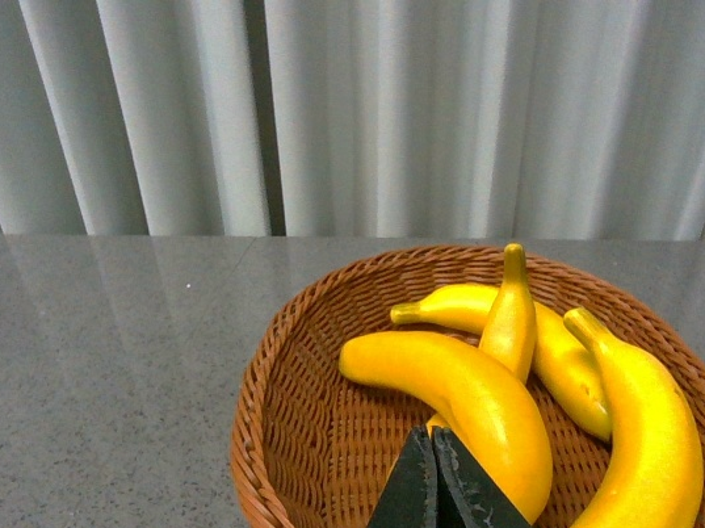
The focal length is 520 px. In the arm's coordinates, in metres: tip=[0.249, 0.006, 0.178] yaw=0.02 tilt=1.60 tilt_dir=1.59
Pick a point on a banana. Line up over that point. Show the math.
Banana: at (481, 399)
Going straight down, the gripper lands: below the picture
Error right in the picture ≈ 0.042 m
Error up in the picture ≈ 0.123 m
Picture right, in the arm's axes = (cos(yaw), sin(yaw)) = (cos(0.02), sin(0.02)) = (1.000, 0.020)
Picture up, in the arm's axes = (-sin(yaw), cos(yaw)) = (-0.020, 1.000)
Move = error right · picture right + error up · picture up = 0.042 · (1.000, 0.020) + 0.123 · (-0.020, 1.000) = (0.040, 0.124) m
Target = tip + move = (0.249, 0.006) + (0.040, 0.124) = (0.289, 0.130) m
Distance to move = √(0.040² + 0.124²) = 0.130 m
Lined up already (within 0.02 m)? 0.130 ≥ 0.02, so no
